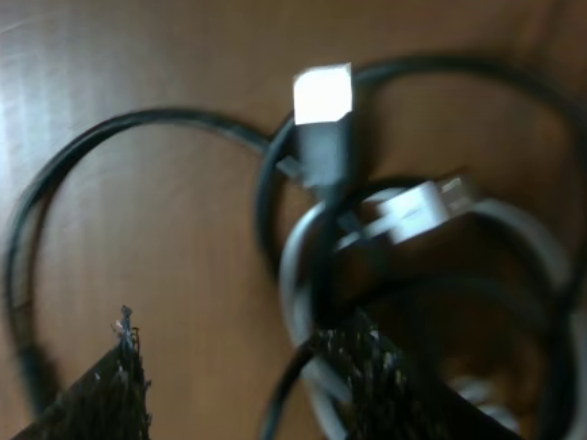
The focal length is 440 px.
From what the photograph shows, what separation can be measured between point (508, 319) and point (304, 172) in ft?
0.307

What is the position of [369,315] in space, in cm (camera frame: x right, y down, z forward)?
(2.6, 3.3, 15.9)

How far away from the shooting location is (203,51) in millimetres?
130

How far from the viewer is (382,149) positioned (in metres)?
0.146

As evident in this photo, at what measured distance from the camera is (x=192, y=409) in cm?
16.2

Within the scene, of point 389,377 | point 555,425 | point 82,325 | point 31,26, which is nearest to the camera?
point 389,377

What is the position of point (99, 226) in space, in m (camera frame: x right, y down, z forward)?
(-0.065, 0.002, 0.140)

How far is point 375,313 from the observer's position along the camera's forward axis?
0.160 meters

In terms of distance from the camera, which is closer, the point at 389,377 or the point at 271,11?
the point at 389,377

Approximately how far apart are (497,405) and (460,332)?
36 millimetres

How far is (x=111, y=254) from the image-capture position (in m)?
0.143

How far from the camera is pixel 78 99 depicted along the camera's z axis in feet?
0.422

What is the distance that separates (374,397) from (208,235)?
8.6 centimetres

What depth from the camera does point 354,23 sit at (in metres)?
0.134

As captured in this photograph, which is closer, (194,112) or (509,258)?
(194,112)

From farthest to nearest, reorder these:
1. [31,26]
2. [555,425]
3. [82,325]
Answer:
1. [555,425]
2. [82,325]
3. [31,26]

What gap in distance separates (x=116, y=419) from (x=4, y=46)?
0.114 metres

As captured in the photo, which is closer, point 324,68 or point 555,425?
point 324,68

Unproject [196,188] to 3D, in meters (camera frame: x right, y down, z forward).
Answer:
(-0.032, -0.010, 0.141)

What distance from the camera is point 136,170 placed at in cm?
13.7

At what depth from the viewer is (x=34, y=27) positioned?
0.121m

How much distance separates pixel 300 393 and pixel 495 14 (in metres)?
0.142

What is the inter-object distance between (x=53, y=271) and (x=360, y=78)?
120 mm
